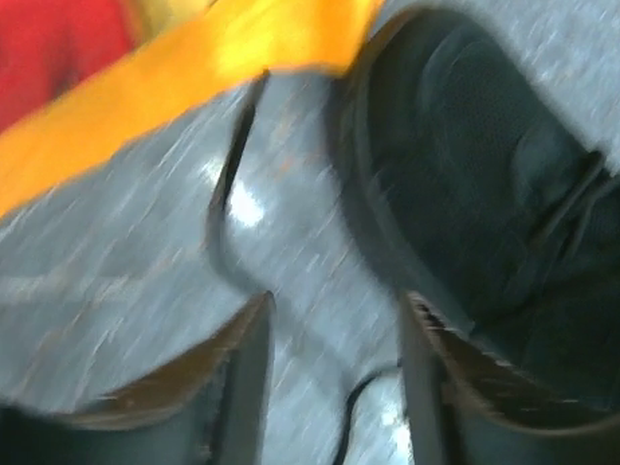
Between the spot at pixel (x=6, y=246) and the spot at pixel (x=240, y=448), the lens is nearest to the spot at pixel (x=240, y=448).
The vector from the spot at pixel (x=6, y=246) to the spot at pixel (x=400, y=376) has a length of 18 cm.
For the spot at pixel (x=273, y=160) versus the spot at pixel (x=479, y=109), closer to the camera is the spot at pixel (x=479, y=109).
In terms of distance to the camera, between the spot at pixel (x=400, y=376) and the spot at pixel (x=90, y=320) the larger belongs to the spot at pixel (x=400, y=376).
The spot at pixel (x=499, y=167) lies at roughly 19 cm from the camera.
The direct distance between the spot at pixel (x=240, y=448) and the spot at pixel (x=90, y=320) works out to 12 cm.
